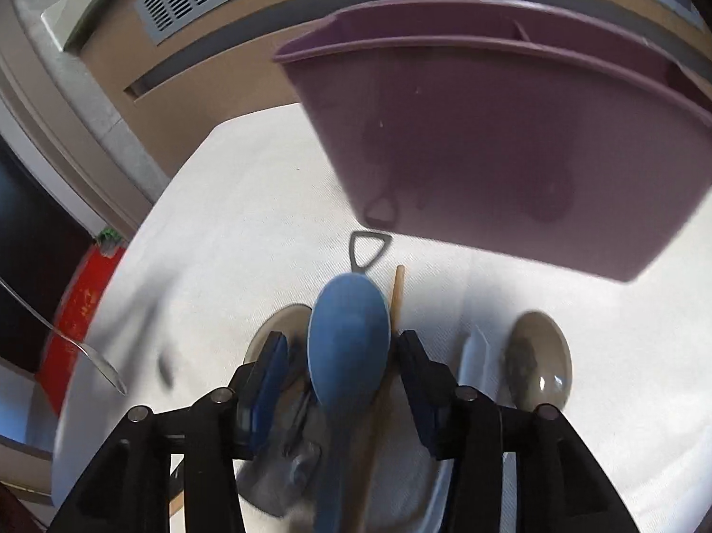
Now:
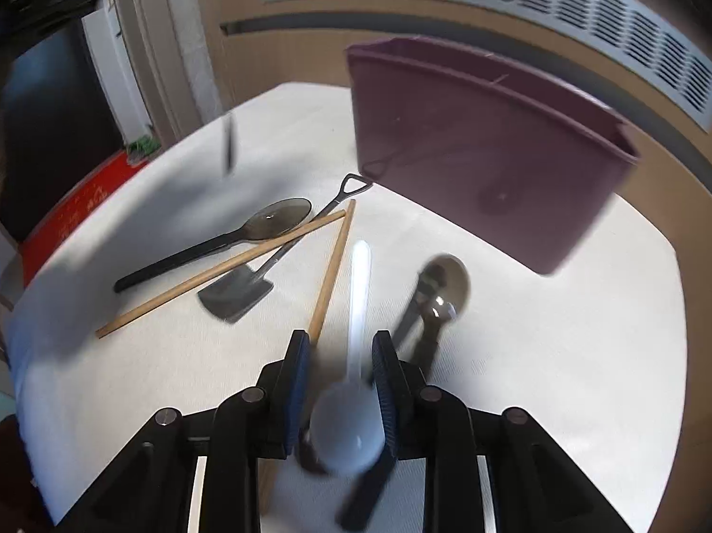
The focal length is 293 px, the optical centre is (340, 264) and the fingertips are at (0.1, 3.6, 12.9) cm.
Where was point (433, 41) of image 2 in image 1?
[392, 2]
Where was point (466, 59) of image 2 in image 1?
[456, 13]
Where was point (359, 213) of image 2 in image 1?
[407, 288]
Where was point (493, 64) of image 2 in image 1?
[499, 11]
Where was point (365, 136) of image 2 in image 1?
[350, 168]
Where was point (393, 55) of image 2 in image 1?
[345, 42]
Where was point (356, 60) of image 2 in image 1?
[296, 67]
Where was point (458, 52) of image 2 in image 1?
[440, 6]
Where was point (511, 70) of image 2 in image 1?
[525, 14]
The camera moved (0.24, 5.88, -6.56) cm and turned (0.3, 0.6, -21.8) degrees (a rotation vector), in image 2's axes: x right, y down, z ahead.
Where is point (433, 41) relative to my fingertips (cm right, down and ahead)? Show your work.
In image 1: (392, 2)
Lens distortion: too large to triangulate
Depth by eye: about 17.0 cm
Right of the camera: about 7.2 cm
Down from the camera: about -17.4 cm
Offset = (right, down, depth) - fingertips = (7.2, -17.4, 17.0) - (0.1, 3.6, 12.9) = (7.1, -21.0, 4.1) cm
Is that point where the fingertips would close? no
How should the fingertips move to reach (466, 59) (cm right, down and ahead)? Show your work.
In image 1: (456, 13)
Lens distortion: too large to triangulate
Depth by eye: about 16.2 cm
Right of the camera: about 9.3 cm
Down from the camera: about -15.2 cm
Offset = (right, down, depth) - fingertips = (9.3, -15.2, 16.2) - (0.1, 3.6, 12.9) = (9.2, -18.8, 3.3) cm
Is that point where the fingertips would close? no
